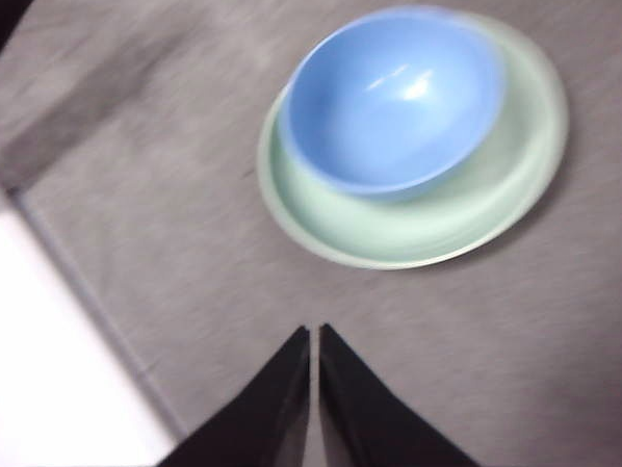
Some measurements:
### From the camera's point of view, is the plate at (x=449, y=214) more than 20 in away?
no

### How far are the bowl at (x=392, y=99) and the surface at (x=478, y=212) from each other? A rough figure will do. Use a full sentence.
Taking depth into account, the bowl at (x=392, y=99) and the surface at (x=478, y=212) are 4 in apart.

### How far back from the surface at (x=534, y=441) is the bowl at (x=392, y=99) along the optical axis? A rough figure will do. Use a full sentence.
Behind the surface at (x=534, y=441), at a greater camera distance, sits the bowl at (x=392, y=99), by 4 in.

